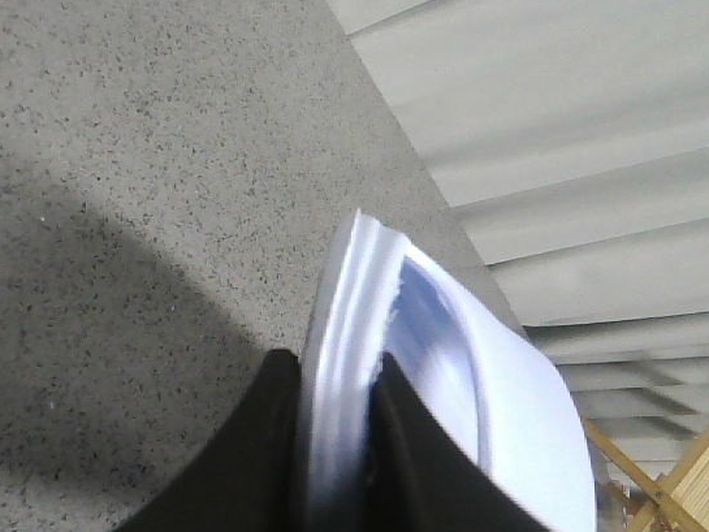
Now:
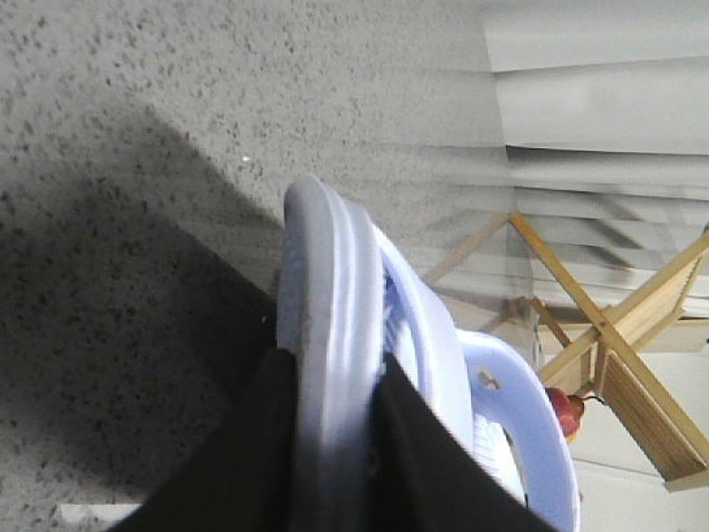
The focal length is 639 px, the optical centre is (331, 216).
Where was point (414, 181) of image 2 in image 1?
hidden
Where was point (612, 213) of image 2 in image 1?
[654, 380]
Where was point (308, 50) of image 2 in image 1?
[280, 278]
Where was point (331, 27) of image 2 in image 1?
[298, 260]
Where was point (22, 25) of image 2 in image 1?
[84, 297]
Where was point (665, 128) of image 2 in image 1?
[658, 292]
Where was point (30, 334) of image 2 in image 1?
[86, 476]
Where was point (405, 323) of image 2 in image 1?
hidden
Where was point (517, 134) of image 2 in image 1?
[529, 315]
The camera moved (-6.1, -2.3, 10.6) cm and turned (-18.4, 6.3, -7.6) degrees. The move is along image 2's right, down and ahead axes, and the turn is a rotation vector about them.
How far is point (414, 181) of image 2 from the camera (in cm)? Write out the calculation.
Same point in image 1: hidden, so can't triangulate
Depth by eye ≈ 44.1 cm
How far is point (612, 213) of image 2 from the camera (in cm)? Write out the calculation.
Same point in image 1: (654, 380)
Lens distortion: small
Without the rotation = (654, 380) rotated by (18.4, -6.3, 7.6) degrees = (551, 202)
Disparity in x = 551 - 612 = -61 px
Pixels from centre = 551 - 331 = 220 px
Depth = (focal length * move right - pixels from centre * move ahead) / disparity = (639 * (-6.1) - 220 * 10.6) / (-61) = (-3897.9 - 2332) / (-61) = -6229.9 / (-61) = 102.1 cm
